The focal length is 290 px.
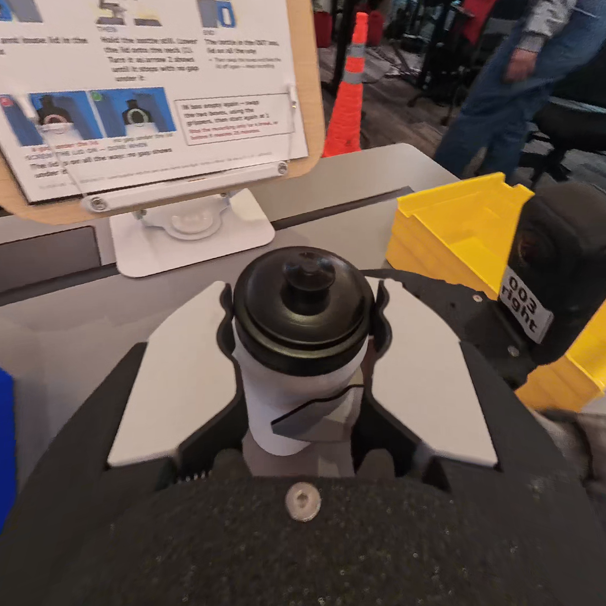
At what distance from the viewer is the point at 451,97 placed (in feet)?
8.930

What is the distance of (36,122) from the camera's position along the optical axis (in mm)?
244

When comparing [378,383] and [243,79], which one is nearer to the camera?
[378,383]

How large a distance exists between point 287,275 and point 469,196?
44.0 centimetres

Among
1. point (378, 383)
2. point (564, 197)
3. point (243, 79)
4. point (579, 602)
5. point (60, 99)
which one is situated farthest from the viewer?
point (243, 79)

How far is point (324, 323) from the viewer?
0.117m

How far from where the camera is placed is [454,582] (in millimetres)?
40

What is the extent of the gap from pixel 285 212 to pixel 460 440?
0.477 meters

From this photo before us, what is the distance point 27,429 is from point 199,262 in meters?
0.250

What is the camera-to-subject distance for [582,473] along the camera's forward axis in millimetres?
178

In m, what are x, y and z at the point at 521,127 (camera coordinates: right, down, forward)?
(1.039, -0.835, 1.336)

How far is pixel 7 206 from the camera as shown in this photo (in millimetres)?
253

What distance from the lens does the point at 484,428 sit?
0.209 feet

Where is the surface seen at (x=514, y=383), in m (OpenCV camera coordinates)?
(0.115, 0.044, 0.153)

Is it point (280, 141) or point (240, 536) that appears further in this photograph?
point (280, 141)

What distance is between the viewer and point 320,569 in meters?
0.042

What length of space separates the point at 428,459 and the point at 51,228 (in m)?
0.560

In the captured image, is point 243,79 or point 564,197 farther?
point 243,79

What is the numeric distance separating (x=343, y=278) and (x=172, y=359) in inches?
3.04

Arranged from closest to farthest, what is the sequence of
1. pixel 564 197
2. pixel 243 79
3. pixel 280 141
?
pixel 564 197 → pixel 243 79 → pixel 280 141

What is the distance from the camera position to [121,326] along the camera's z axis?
34.3 cm

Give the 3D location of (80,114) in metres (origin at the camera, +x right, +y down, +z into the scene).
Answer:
(-0.195, -0.166, 0.255)
